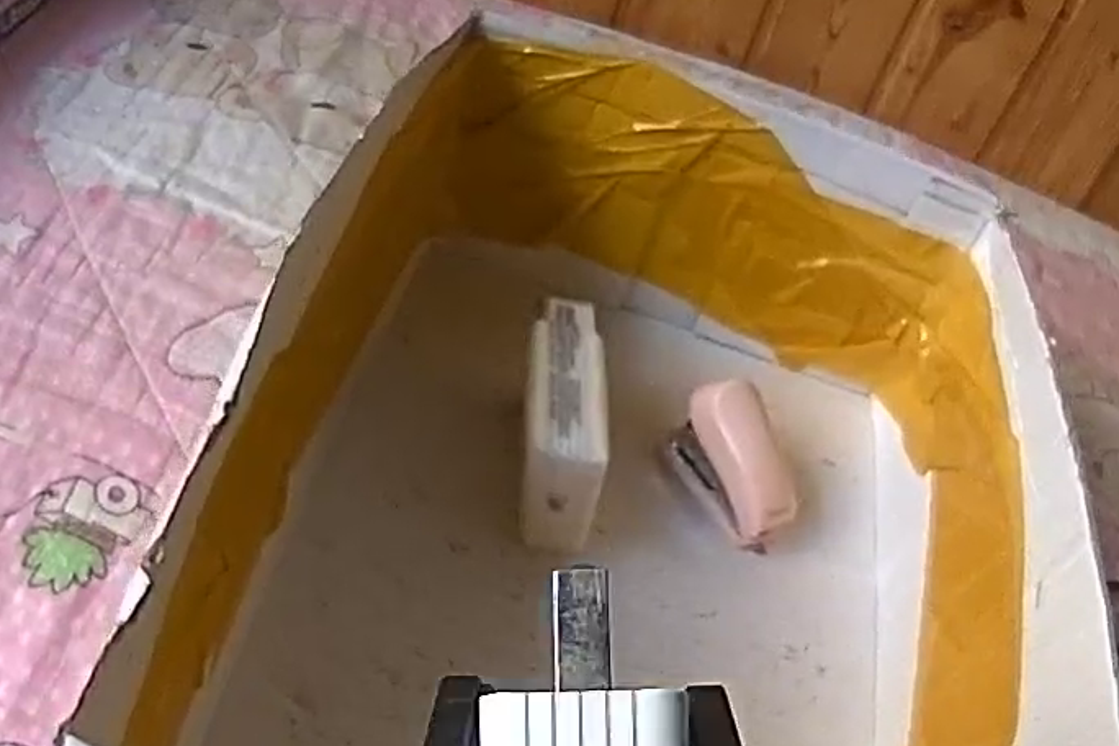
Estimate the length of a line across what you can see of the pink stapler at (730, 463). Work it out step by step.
True size ≈ 6.5 cm
Edge pixels: (698, 387), (766, 548)
Size in the image = √((766 - 698)² + (548 - 387)²) = 175 px
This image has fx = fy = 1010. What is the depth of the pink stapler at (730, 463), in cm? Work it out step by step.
Distance = focal length · true size / size in the image = 1010 · 6.5 / 175 = 37.5 cm
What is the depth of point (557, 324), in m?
0.351
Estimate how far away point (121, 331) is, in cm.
36.9
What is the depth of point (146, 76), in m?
0.476
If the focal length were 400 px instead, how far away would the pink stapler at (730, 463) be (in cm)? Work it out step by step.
Distance = focal length · true size / size in the image = 400 · 6.5 / 175 = 14.9 cm
